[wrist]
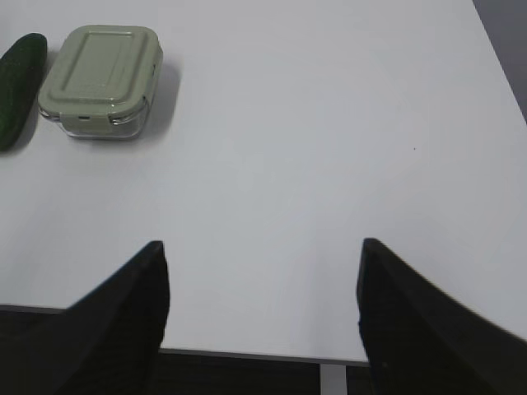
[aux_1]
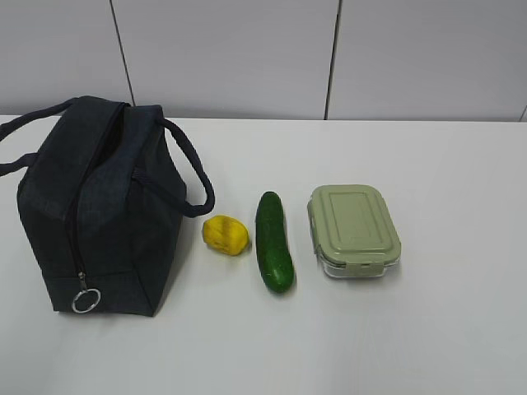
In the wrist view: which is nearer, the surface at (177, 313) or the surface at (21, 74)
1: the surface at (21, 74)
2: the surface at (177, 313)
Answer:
2: the surface at (177, 313)
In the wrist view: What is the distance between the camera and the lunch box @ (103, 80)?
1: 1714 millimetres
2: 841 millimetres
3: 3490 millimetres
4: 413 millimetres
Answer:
4: 413 millimetres
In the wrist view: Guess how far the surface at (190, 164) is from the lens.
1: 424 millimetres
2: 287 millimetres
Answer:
1: 424 millimetres
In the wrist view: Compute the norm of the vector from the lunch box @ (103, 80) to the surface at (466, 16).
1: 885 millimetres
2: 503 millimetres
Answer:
2: 503 millimetres
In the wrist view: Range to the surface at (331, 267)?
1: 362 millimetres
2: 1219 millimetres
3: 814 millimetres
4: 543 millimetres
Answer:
1: 362 millimetres
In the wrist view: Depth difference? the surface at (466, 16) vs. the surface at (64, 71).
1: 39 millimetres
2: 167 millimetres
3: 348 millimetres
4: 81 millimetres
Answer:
2: 167 millimetres
